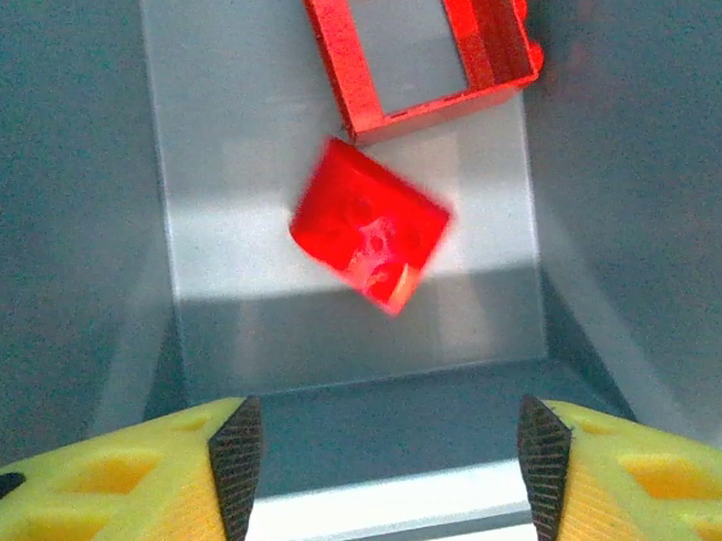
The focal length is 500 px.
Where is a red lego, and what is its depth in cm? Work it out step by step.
Location: (361, 222)
Edge pixels: (308, 188), (425, 266)
Size in pixels = sqrt((425 - 308)^2 + (266 - 188)^2) = 141 px
True size ≈ 4.5 cm
Depth = focal length * true size / size in pixels = 500 * 4.5 / 141 = 16.0 cm
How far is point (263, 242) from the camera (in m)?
0.17
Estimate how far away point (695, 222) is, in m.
0.10
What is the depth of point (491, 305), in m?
0.18
